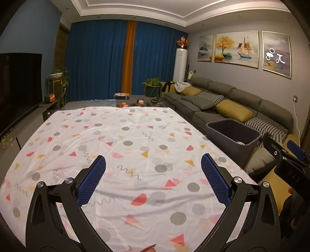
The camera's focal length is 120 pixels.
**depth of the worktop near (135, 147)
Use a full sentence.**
The distance between the camera and the worktop near (135, 147) comes out to 1.2 feet.

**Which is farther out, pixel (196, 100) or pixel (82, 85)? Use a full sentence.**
Of pixel (196, 100) and pixel (82, 85), the more remote from the camera is pixel (82, 85).

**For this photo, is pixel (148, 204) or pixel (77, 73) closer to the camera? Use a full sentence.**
Comparing pixel (148, 204) and pixel (77, 73), the smaller distance from the camera belongs to pixel (148, 204).

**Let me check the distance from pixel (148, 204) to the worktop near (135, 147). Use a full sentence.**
The worktop near (135, 147) lies at a distance from pixel (148, 204) of about 0.7 feet.

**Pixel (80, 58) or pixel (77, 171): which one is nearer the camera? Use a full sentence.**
Of the two, pixel (80, 58) and pixel (77, 171), the one nearest the camera is pixel (77, 171).

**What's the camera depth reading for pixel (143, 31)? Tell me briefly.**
Pixel (143, 31) lies at roughly 8.7 feet from the camera.

